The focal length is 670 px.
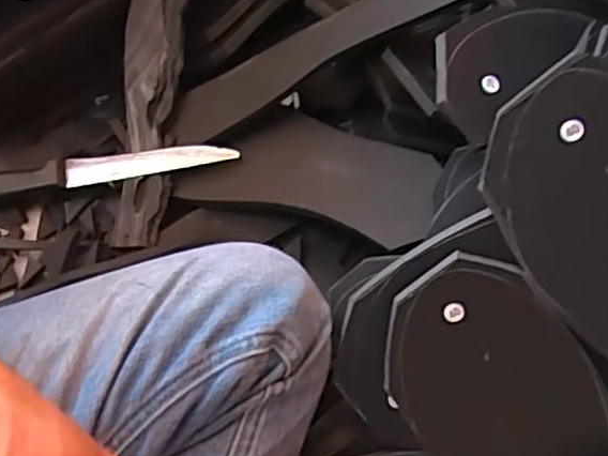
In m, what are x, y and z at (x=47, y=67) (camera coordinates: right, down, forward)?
(-0.212, -0.133, 0.536)

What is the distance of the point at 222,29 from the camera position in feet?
1.866

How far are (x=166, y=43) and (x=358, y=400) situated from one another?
0.307 meters

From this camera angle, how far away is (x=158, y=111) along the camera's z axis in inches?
20.52

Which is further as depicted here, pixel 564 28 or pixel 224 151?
pixel 224 151

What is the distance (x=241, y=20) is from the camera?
567 mm

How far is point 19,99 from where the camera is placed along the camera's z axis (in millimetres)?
533

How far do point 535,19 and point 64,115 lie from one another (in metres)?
0.379

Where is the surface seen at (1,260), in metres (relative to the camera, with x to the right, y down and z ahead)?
(-0.239, 0.026, 0.509)

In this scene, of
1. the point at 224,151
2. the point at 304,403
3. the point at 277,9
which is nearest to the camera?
the point at 304,403

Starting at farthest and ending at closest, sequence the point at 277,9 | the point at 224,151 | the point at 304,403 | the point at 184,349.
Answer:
the point at 277,9 > the point at 224,151 > the point at 304,403 > the point at 184,349

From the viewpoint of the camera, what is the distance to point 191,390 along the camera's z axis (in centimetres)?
34.5

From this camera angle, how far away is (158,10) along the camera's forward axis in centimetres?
52.1

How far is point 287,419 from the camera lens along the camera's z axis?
38.3 centimetres

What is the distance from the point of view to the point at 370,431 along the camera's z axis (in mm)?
412

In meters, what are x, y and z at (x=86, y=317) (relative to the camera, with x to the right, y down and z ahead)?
(-0.120, 0.049, 0.360)

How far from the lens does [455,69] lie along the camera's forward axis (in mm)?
438

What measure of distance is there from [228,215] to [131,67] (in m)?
0.143

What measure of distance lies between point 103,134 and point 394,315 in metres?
0.318

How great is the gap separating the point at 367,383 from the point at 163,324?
13.2cm

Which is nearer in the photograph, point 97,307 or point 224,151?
point 97,307

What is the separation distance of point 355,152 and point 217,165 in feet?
0.342

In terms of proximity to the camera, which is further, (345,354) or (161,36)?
(161,36)
